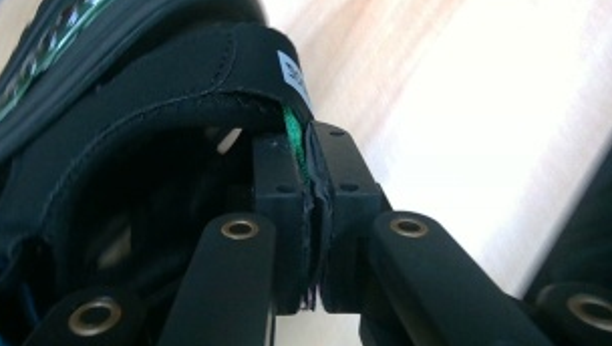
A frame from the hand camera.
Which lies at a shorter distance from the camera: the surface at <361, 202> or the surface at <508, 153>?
the surface at <361, 202>
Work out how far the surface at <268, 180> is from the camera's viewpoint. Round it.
approximately 3 inches
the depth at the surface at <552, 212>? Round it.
approximately 7 inches
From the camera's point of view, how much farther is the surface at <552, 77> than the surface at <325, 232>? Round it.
approximately 4 inches
